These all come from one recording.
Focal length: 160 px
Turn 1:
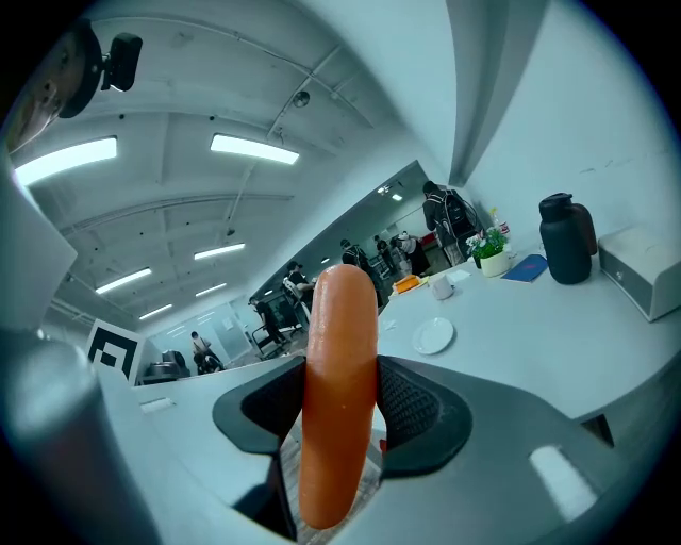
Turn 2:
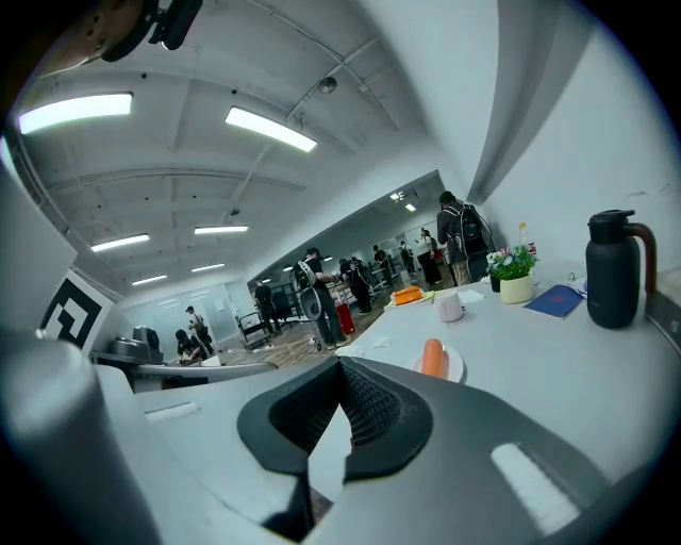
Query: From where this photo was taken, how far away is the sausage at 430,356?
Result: Somewhere near 1.0 feet.
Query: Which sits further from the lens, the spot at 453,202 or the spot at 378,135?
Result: My answer is the spot at 378,135.
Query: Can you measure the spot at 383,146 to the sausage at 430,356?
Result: Somewhere around 10.6 feet.
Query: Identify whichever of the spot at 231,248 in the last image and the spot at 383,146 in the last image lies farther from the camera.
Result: It's the spot at 231,248 in the last image.
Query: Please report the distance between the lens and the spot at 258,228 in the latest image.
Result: Roughly 15.3 feet from the viewpoint.
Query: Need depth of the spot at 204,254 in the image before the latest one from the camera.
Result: Looks like 9.0 feet.
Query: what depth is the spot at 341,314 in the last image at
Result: 8.9 feet, roughly.
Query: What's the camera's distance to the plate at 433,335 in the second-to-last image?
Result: Somewhere near 1.4 feet.
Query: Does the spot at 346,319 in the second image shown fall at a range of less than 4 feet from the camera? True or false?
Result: False.
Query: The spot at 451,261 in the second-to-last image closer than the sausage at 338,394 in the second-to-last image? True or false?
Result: False.
